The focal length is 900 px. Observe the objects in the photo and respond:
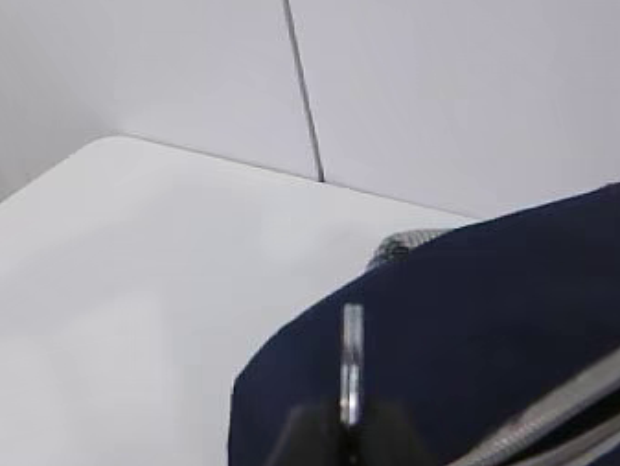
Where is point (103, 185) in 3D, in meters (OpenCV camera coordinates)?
(-0.173, -0.040, 0.773)

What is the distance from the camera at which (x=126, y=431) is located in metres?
0.531

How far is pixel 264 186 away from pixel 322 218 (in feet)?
0.234

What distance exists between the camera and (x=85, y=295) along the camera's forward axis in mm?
650

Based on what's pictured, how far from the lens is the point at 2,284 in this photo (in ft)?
2.239

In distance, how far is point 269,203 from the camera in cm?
70.6

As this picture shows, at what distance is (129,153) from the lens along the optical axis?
80.8 cm

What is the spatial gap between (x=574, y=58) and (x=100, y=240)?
0.376 m

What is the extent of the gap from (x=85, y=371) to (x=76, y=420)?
43 millimetres

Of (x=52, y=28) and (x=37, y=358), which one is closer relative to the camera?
(x=37, y=358)

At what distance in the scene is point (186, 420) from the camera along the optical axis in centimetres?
53.0

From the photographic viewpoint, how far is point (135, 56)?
2.527ft

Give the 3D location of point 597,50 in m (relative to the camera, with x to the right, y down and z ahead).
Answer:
(0.171, -0.109, 0.538)

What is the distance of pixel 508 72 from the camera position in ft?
1.915

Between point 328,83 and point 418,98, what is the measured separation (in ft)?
0.253

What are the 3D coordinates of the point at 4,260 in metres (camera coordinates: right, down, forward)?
(-0.234, 0.022, 0.708)

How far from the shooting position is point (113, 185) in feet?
2.529

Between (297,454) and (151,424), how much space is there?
451mm

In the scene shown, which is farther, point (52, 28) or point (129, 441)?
point (52, 28)

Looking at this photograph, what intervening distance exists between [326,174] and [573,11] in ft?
0.853

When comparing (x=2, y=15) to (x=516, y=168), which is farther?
(x=2, y=15)
